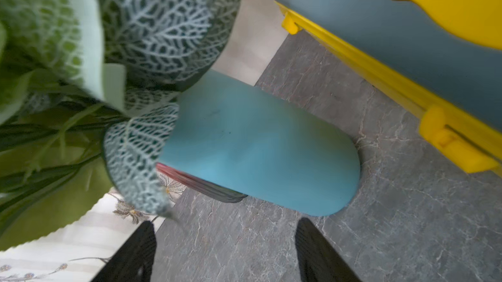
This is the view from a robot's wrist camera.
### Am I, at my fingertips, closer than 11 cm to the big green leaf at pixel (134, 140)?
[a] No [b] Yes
[b] Yes

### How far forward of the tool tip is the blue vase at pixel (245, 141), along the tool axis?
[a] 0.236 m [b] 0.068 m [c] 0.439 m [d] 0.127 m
[b] 0.068 m

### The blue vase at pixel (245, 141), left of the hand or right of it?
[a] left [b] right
[b] right

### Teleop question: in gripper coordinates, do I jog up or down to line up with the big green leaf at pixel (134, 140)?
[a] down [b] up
[b] up

